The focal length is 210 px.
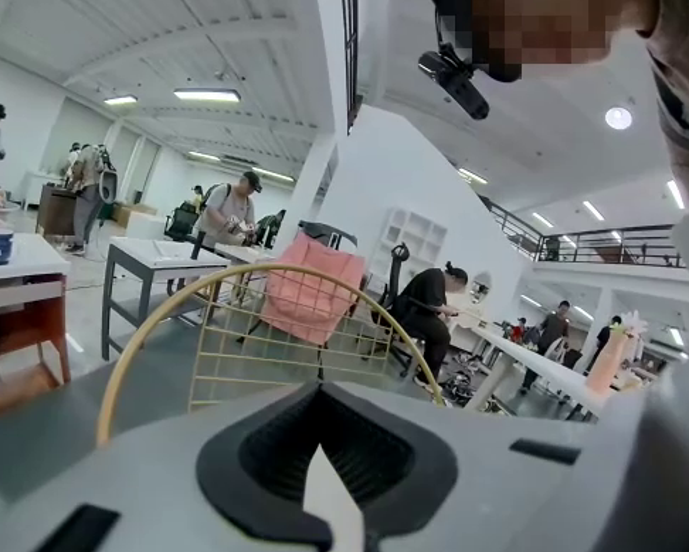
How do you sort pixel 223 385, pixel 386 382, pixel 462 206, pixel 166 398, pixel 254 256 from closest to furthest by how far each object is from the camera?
pixel 166 398, pixel 223 385, pixel 386 382, pixel 254 256, pixel 462 206

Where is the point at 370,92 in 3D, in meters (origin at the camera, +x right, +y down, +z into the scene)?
(0.799, -4.703, 4.541)

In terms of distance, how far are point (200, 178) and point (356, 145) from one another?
3.975 meters

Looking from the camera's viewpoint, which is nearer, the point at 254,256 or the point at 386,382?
the point at 386,382

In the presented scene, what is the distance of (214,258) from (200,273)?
221 mm

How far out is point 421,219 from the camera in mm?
3481

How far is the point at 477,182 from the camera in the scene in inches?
302.11

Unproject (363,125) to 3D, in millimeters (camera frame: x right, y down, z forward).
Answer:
(413, -2782, 3502)

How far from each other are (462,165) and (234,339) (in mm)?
9206

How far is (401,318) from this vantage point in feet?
6.168

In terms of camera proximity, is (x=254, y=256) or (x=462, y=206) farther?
(x=462, y=206)

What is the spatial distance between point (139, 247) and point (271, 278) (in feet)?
2.608

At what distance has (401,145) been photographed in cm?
351.6

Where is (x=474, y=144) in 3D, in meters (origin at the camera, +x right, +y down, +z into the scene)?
(4.508, -4.443, 6.147)

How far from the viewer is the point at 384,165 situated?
3520 millimetres

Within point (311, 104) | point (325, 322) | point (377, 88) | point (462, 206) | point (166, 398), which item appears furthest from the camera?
point (377, 88)

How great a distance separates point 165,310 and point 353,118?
4731 mm

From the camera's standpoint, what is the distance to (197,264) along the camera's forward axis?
1.067 m

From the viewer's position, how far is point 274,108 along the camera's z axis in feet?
8.922

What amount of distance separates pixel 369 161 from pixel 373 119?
2.960 ft

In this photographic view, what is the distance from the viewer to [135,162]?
3825 millimetres

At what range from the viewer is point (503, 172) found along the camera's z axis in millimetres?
6331

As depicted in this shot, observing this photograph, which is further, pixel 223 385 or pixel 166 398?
pixel 223 385
